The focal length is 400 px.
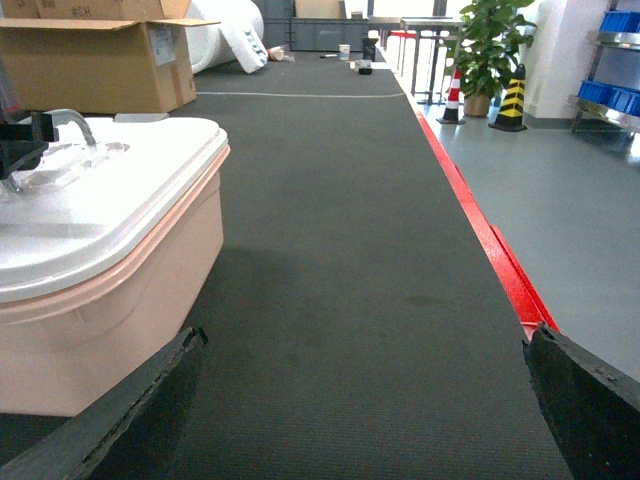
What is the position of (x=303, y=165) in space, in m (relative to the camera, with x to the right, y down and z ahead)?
(-0.050, -0.174, 0.844)

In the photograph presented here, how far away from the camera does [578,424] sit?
82mm

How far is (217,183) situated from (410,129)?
76.1cm

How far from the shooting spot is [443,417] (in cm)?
32.8

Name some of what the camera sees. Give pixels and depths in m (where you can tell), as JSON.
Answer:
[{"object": "striped cone", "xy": [512, 100]}, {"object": "box", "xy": [131, 301], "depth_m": 0.281}, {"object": "brown cardboard carton", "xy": [95, 65]}, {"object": "potted plant", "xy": [490, 51]}]

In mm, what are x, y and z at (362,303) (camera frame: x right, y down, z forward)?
(39, 62, 449)

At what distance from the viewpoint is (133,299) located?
0.283 metres

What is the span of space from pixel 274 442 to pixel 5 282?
0.211 meters

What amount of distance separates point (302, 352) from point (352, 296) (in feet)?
0.334

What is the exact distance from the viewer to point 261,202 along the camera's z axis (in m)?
0.683

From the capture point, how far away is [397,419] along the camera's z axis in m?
0.327

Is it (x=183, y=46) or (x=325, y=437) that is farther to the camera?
(x=183, y=46)

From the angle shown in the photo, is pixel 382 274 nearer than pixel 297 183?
Yes

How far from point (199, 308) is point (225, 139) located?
189 mm

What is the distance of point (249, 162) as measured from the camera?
2.799 ft

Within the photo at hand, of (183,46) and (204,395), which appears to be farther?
(183,46)

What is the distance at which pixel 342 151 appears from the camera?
92.4cm

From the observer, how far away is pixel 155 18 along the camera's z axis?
1.192 metres
